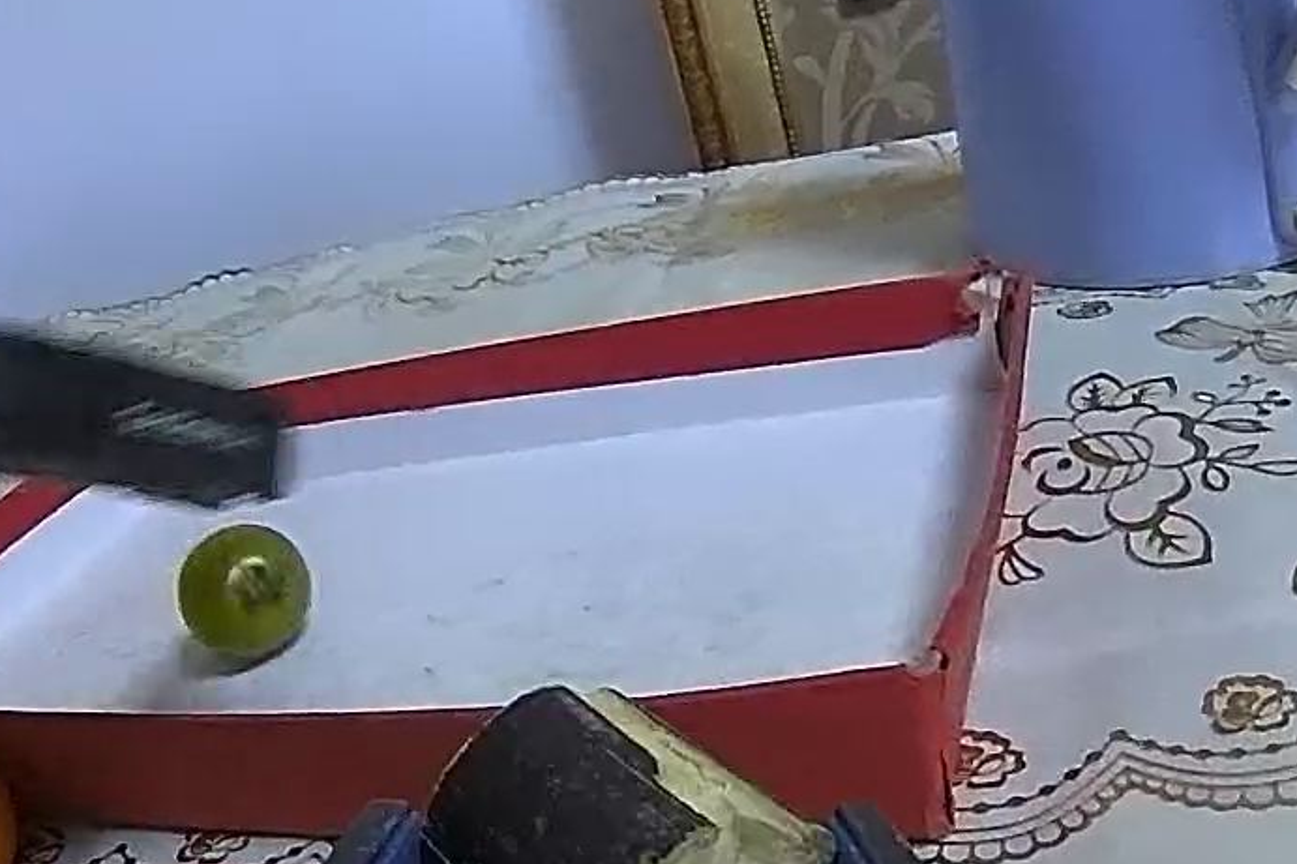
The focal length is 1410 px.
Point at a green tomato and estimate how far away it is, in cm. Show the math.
Location: (246, 591)
Edge pixels: (198, 544), (294, 639)
Size in pixels = sqrt((294 - 198)^2 + (639 - 544)^2) = 135 px
Real size ≈ 3.3 cm
Distance from the camera = focal length * real size / size in pixels = 1410 * 3.3 / 135 = 34.5 cm
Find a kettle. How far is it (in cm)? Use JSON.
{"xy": [1153, 6], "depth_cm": 40.2}
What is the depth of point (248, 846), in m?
0.282
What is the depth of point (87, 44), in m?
1.051
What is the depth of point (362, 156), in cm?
108.9
